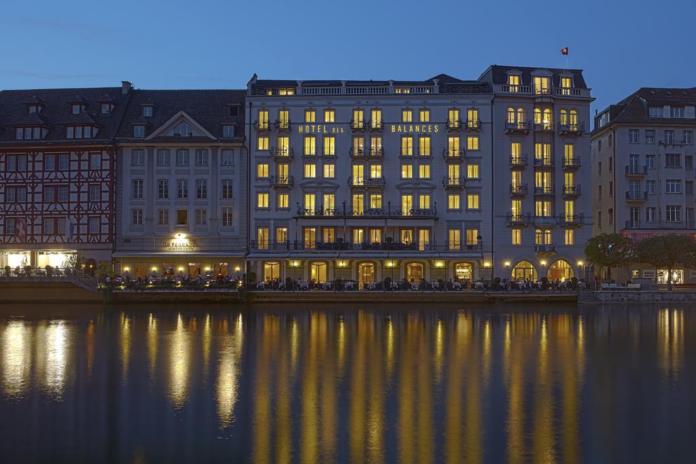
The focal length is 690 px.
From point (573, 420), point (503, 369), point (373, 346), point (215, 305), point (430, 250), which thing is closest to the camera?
point (573, 420)

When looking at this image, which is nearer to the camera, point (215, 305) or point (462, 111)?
point (215, 305)

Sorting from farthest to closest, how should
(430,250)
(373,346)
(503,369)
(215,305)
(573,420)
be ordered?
(430,250), (215,305), (373,346), (503,369), (573,420)

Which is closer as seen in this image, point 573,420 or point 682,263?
point 573,420

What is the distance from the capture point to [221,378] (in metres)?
24.0

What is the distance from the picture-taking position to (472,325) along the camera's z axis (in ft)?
138

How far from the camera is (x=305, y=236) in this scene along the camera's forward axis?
231ft

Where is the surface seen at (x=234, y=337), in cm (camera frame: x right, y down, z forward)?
(-588, 547, 3575)

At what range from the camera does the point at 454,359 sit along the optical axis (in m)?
28.2

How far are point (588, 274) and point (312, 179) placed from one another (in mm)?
29516

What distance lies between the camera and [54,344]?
108 ft

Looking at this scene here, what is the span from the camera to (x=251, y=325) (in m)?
42.1

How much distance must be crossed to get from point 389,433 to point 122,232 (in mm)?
58410

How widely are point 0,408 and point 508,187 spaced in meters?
57.9

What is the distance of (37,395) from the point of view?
2148cm

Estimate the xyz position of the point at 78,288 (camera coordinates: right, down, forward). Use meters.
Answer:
(-23.52, 4.92, 60.09)

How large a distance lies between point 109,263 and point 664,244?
52113mm

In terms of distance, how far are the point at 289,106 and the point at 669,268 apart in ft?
131

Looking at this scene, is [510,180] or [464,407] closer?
[464,407]

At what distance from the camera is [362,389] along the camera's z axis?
2214 centimetres

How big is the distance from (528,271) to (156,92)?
45061 millimetres

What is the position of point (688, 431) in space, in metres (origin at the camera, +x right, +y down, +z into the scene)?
(8.76, 5.13, 17.69)

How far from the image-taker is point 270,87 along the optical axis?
72000 millimetres
